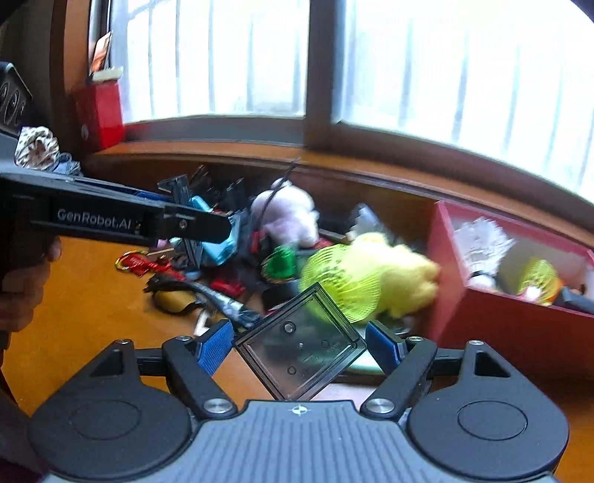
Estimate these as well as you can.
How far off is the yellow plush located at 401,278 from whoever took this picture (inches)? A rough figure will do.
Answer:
10 in
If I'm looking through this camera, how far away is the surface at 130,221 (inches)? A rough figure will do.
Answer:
4 in
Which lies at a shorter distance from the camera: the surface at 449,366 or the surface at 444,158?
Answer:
the surface at 449,366
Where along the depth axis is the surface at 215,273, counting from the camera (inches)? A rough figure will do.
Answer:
12 in
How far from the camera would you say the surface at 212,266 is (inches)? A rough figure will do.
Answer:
12 in
